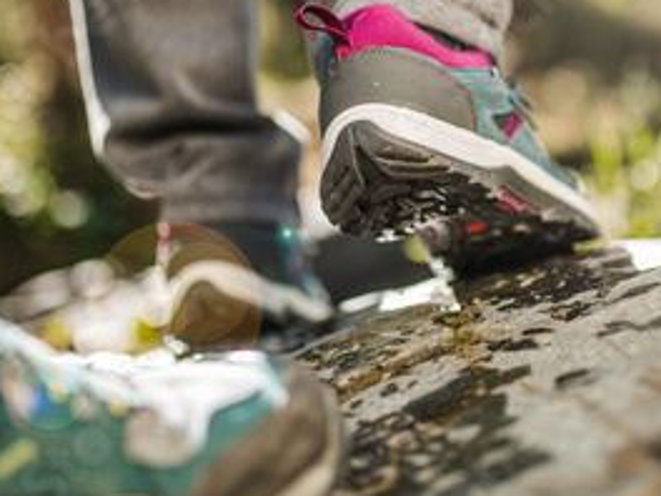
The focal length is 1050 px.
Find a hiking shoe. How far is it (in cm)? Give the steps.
Location: (436, 146)
Endpoints: (296, 18), (557, 251)
Span in pixels = sqrt((557 - 296)^2 + (251 - 18)^2) = 350 px
Actual span: about 18.1 cm
Distance from the camera = focal length * actual span / span in pixels = 1050 * 18.1 / 350 = 54.3 cm
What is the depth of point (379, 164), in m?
0.521
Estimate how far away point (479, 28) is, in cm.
57.8
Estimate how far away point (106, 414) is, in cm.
39.9
